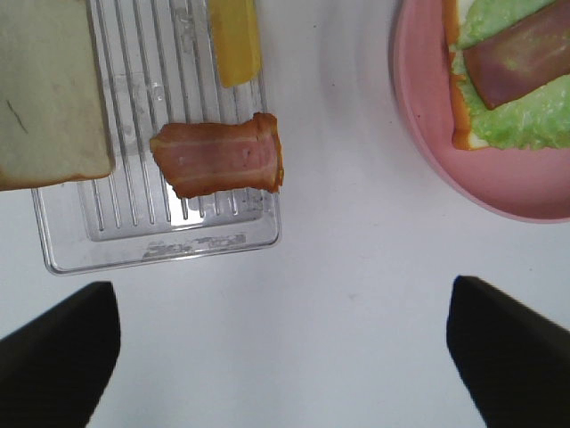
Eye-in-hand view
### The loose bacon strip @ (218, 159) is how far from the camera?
290 mm

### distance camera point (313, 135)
301 mm

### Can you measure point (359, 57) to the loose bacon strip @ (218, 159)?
117 mm

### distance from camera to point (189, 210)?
298 mm

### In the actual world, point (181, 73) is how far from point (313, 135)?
96 mm

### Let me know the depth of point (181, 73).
287 mm

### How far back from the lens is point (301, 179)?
304 mm

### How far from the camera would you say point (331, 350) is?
320 mm

